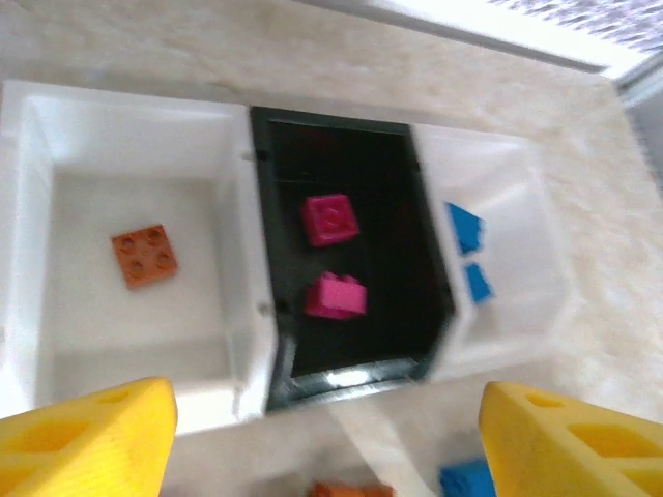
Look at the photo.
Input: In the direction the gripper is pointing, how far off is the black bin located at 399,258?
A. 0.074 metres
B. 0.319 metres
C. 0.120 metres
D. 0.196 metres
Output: D. 0.196 metres
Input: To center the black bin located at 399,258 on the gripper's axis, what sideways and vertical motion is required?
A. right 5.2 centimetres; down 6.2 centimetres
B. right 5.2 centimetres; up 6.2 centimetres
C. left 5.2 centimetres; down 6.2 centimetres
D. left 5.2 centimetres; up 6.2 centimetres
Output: A. right 5.2 centimetres; down 6.2 centimetres
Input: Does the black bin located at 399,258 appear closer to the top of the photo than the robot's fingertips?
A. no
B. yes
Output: B. yes
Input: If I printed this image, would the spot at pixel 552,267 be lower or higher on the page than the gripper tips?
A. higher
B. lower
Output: A. higher
